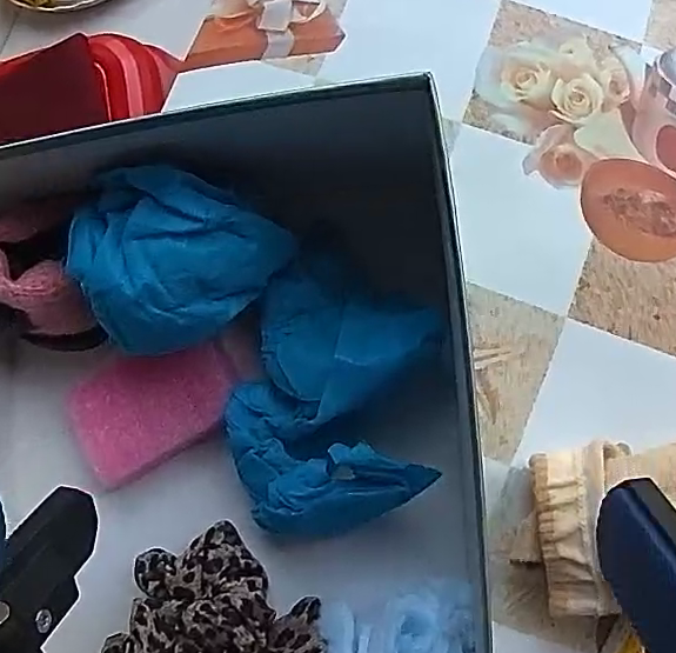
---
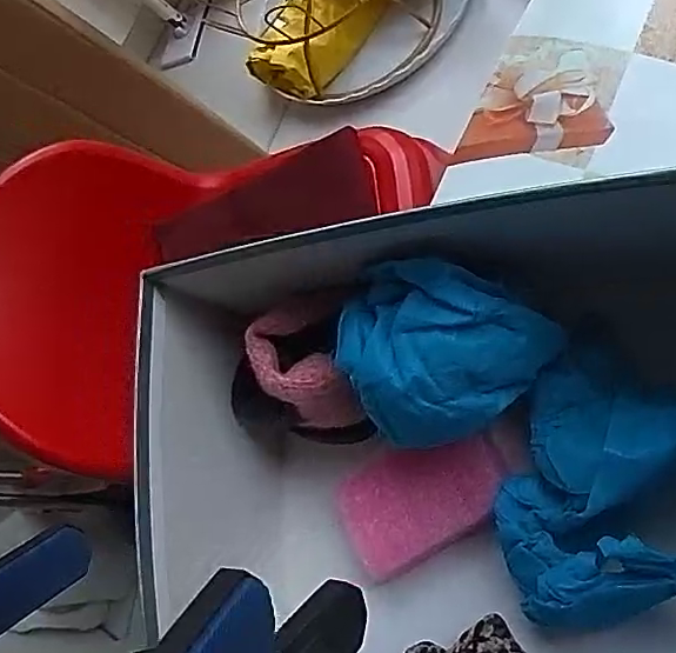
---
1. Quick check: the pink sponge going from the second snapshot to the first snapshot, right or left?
Left
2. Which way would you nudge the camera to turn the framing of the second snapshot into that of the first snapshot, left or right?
Right
